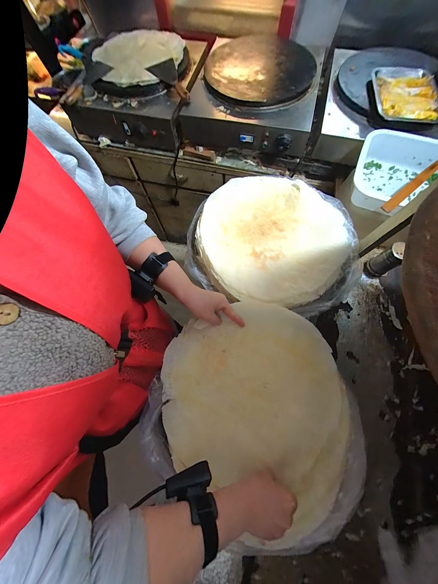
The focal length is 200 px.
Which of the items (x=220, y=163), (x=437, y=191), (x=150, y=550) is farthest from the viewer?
(x=220, y=163)

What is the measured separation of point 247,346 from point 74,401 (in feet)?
1.055

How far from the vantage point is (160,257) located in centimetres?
37.3

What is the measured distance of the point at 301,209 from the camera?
532 millimetres

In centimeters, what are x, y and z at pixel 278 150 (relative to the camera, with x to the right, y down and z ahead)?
(20.5, -48.8, 69.0)

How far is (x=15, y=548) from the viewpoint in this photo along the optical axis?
0.168 metres

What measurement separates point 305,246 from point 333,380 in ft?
0.993

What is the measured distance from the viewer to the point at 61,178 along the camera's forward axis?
20.2 centimetres

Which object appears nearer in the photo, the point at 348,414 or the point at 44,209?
the point at 44,209

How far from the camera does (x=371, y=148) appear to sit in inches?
22.90

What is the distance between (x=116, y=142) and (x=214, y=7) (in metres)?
0.705

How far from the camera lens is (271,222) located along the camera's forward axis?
52.1 cm

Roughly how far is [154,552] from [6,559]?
0.134m

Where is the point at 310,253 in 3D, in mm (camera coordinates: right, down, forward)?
(218, -93, 480)

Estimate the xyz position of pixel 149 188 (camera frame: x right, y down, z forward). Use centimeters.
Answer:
(-34.7, -51.5, 100.1)

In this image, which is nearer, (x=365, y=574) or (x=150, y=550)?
(x=150, y=550)

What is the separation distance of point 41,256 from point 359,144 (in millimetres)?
824

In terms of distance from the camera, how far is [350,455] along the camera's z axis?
384mm

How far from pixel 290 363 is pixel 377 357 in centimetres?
25.2

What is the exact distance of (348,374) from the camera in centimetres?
49.1

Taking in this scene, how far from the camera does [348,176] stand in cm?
63.6

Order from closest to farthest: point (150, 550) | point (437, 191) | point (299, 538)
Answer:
point (150, 550) → point (437, 191) → point (299, 538)

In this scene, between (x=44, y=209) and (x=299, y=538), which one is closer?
(x=44, y=209)
